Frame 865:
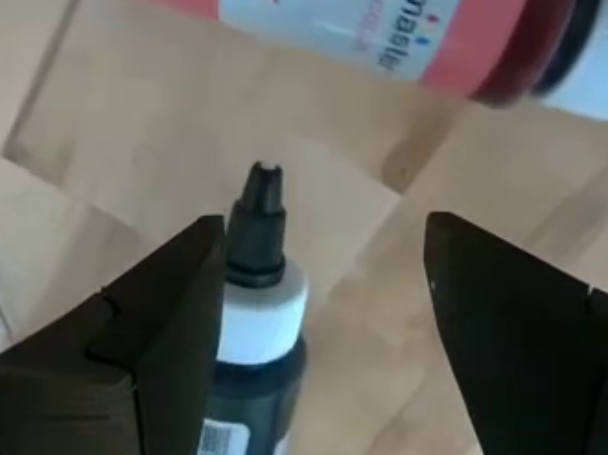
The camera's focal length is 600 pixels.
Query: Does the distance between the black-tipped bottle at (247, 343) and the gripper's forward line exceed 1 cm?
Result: Yep
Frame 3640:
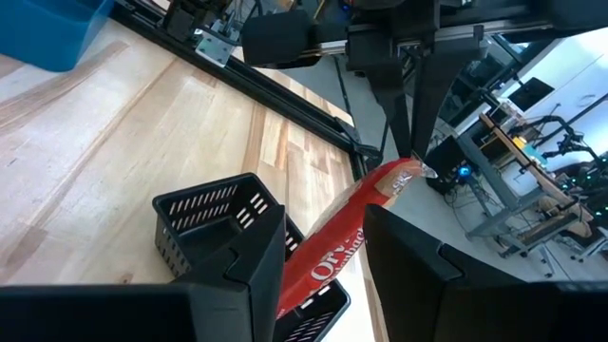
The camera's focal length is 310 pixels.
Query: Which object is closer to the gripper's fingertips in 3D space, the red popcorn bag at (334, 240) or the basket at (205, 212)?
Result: The red popcorn bag
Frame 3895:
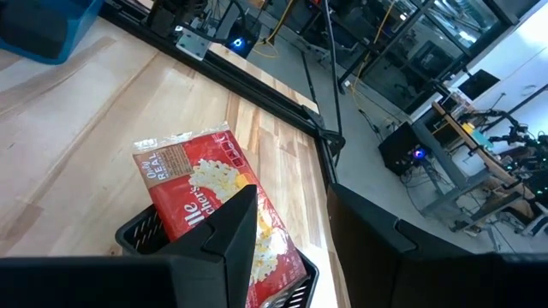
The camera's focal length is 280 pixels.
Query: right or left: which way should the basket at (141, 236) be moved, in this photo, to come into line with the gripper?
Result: Right
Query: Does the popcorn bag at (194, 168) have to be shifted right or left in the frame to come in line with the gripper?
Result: Right
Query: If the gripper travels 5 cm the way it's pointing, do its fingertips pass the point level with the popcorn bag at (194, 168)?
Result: Nope
